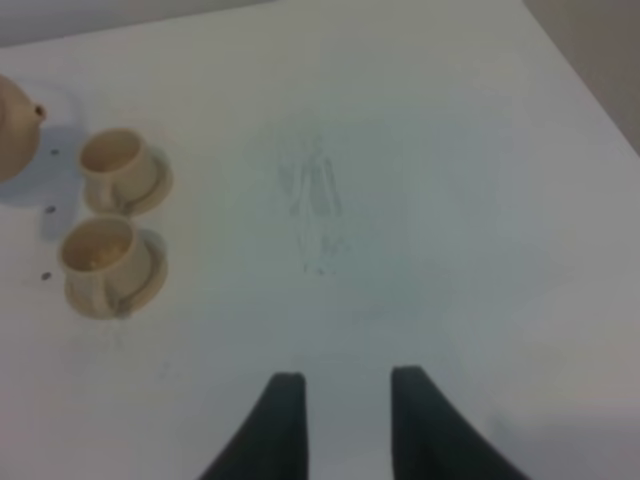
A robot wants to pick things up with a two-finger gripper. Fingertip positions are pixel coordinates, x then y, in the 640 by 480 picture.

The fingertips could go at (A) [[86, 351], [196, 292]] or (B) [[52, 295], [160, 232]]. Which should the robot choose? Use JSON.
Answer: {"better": "B", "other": "misses"}

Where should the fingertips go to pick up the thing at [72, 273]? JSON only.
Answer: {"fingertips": [[57, 292], [160, 239]]}

